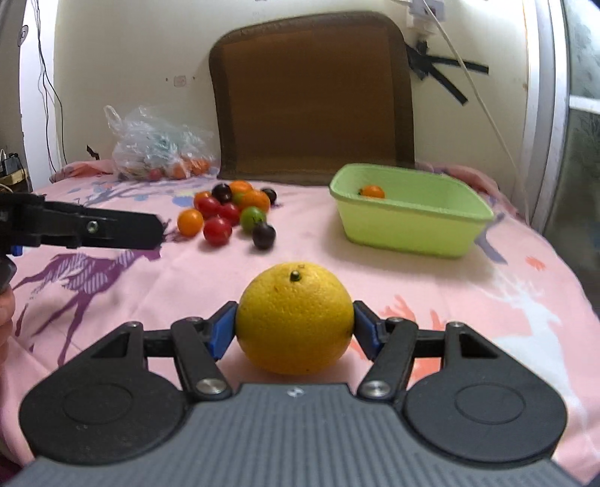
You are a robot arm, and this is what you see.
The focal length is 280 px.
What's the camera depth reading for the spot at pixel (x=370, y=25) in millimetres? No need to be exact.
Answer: 380
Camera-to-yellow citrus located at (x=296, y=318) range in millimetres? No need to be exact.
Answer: 110
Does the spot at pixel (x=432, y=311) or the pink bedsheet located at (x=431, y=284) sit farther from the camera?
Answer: pink bedsheet located at (x=431, y=284)
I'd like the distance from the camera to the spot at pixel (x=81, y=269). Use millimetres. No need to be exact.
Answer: 231
